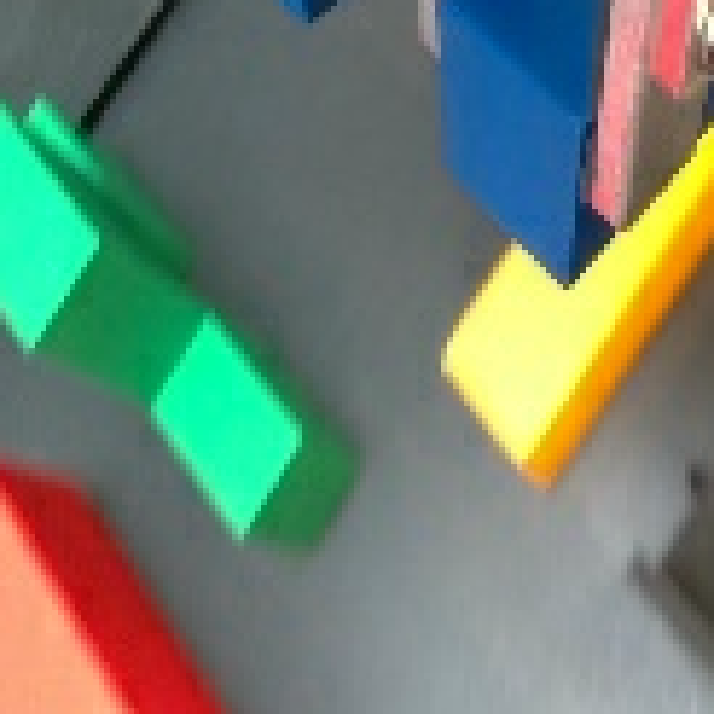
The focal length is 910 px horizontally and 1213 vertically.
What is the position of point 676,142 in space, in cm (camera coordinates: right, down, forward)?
(4.7, -2.4, 12.9)

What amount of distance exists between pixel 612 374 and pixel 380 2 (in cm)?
15.4

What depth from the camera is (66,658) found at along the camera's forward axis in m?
0.299

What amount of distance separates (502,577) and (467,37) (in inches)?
7.42

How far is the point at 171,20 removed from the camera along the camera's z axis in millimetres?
408

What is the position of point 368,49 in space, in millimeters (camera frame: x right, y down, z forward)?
(5, -93, 362)

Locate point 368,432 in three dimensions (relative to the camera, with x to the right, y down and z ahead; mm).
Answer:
(5, 20, 331)

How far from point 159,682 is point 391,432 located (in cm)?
9.7

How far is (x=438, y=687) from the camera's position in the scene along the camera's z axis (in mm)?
305

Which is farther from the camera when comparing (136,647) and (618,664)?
(136,647)

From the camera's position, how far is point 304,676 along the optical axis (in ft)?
1.065

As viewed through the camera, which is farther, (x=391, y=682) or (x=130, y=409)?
(x=130, y=409)

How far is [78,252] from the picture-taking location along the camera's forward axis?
0.880ft

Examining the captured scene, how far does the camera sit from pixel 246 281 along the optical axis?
1.198 ft

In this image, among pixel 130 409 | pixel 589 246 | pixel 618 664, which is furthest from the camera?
pixel 130 409

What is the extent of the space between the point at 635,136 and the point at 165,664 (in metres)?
0.250

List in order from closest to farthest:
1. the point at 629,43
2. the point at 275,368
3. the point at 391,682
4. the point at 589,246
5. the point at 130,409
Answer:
the point at 629,43 < the point at 589,246 < the point at 391,682 < the point at 275,368 < the point at 130,409

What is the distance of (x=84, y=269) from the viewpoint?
267mm

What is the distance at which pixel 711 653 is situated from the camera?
0.226 metres

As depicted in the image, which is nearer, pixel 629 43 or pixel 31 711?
pixel 629 43

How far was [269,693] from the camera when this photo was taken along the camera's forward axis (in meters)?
0.329

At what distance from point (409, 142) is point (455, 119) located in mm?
196

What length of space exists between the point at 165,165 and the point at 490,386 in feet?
0.591
